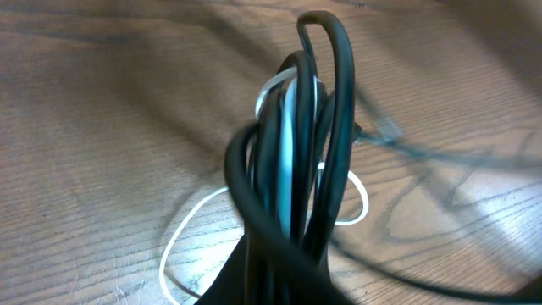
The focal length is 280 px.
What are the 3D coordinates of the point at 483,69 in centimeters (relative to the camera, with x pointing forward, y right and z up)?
(34.2, 26.5, 10.5)

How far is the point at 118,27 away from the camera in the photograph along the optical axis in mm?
207

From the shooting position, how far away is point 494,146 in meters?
0.346

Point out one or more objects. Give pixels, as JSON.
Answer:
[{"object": "black cable", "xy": [340, 101]}, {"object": "white cable", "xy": [286, 127]}]

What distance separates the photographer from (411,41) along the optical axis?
30.3cm

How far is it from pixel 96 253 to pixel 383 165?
267 millimetres

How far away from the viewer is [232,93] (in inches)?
9.25

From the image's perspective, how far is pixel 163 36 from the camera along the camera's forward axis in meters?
0.217

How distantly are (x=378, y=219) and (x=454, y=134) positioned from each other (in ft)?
0.471

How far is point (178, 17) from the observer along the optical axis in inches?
8.71

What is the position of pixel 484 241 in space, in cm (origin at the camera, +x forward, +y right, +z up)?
(33.7, 26.3, -11.0)

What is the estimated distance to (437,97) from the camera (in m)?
0.314

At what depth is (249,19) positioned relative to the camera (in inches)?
9.50

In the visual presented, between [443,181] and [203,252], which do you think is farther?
[443,181]

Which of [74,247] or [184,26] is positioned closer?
[74,247]

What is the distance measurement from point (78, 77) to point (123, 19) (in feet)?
0.182

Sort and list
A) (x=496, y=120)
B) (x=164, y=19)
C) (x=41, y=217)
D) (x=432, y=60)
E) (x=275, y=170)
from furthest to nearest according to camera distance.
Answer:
(x=496, y=120) → (x=432, y=60) → (x=164, y=19) → (x=41, y=217) → (x=275, y=170)

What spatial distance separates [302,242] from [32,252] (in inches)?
8.56
